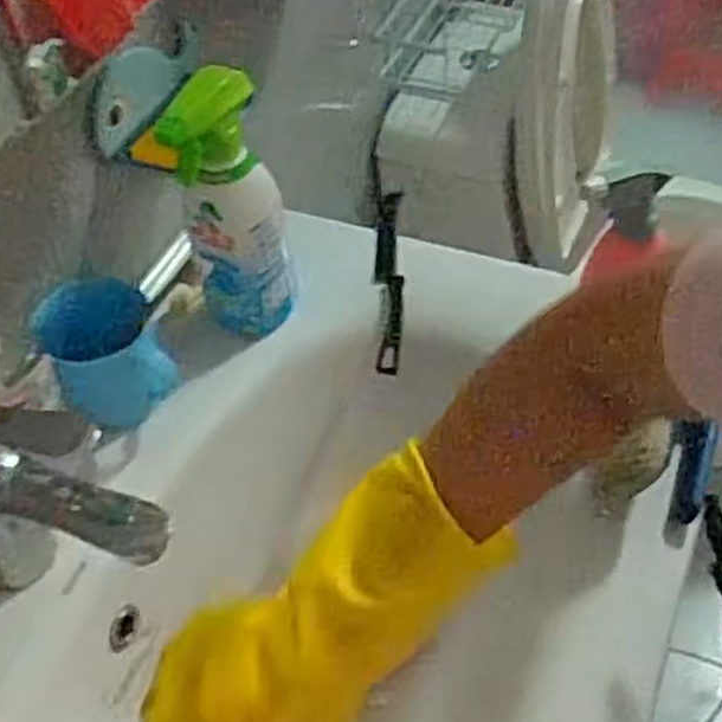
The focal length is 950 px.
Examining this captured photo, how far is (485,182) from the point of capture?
4.215 feet

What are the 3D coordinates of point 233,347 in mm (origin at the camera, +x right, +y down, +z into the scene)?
(-104, -12, 789)

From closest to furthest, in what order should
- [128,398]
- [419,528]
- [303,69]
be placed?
[419,528] < [128,398] < [303,69]

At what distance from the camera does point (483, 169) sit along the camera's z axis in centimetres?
127.5

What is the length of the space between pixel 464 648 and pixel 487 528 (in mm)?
207

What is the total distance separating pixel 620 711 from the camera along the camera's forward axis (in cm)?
58.1

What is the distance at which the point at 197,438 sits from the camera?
765 millimetres

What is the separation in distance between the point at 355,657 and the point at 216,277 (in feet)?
1.178

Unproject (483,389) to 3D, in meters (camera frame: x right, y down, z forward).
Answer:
(0.061, 0.014, 0.475)

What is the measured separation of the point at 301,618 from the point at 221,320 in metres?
0.336

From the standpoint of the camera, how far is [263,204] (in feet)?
2.353

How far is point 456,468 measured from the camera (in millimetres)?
477

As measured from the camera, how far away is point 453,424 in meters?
0.479

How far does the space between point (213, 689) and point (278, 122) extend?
0.993 meters

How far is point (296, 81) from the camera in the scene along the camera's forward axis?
51.63 inches

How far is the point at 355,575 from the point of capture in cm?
48.0

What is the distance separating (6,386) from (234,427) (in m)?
0.215

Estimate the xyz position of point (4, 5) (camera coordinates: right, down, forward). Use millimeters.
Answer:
(-778, -778, 2081)

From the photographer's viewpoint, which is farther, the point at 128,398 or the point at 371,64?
the point at 371,64

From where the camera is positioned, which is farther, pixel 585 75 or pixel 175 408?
pixel 585 75

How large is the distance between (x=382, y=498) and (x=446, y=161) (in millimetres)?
854

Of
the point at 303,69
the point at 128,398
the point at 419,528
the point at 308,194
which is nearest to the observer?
the point at 419,528

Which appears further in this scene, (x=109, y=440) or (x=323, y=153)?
(x=323, y=153)
